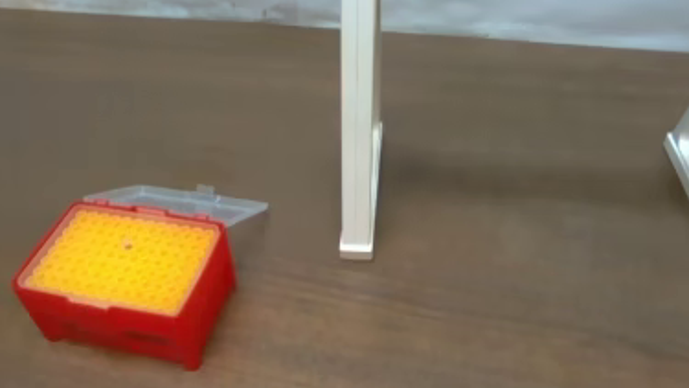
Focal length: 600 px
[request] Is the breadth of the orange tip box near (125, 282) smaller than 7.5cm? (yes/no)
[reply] no
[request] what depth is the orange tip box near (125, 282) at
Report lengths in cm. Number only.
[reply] 38.7
